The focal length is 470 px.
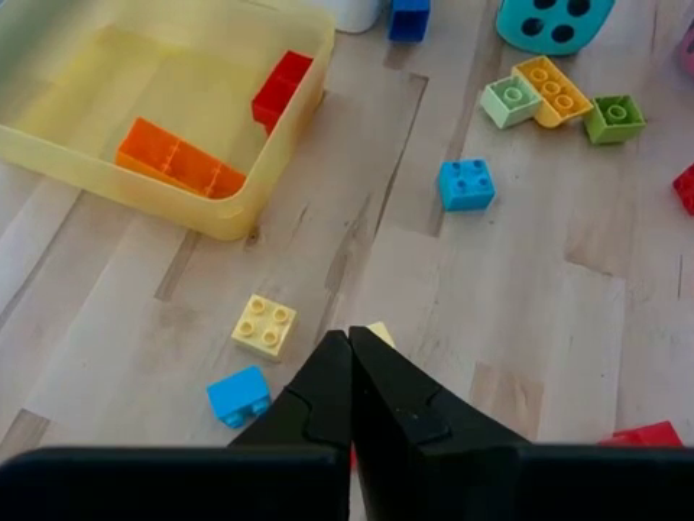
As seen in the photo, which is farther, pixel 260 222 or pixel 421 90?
pixel 421 90

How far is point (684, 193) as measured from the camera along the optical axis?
372 mm

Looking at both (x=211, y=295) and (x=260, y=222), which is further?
(x=260, y=222)

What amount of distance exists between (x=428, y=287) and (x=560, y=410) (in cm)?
11.0

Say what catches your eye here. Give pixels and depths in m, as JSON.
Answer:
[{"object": "red block", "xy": [281, 87], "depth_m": 0.353}, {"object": "yellow blocks", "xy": [265, 324], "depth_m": 0.292}, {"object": "orange block", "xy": [178, 157], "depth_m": 0.309}]

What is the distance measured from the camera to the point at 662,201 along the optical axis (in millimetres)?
375

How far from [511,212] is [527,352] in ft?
0.353

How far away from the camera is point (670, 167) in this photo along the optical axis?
15.37 inches

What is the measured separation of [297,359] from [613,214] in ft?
0.852

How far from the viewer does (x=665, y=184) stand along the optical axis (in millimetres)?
383

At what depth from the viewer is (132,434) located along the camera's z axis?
27.5 cm

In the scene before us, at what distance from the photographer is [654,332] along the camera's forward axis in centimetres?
32.8

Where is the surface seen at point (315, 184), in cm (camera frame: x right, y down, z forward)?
(-2.5, -5.9, 36.4)

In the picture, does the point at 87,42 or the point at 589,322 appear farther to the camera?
the point at 87,42

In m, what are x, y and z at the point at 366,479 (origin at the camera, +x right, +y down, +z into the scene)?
(0.003, 0.040, 0.086)

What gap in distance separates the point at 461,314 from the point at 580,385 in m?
0.084

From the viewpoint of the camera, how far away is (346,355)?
0.089 metres

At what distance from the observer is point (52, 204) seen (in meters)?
0.341
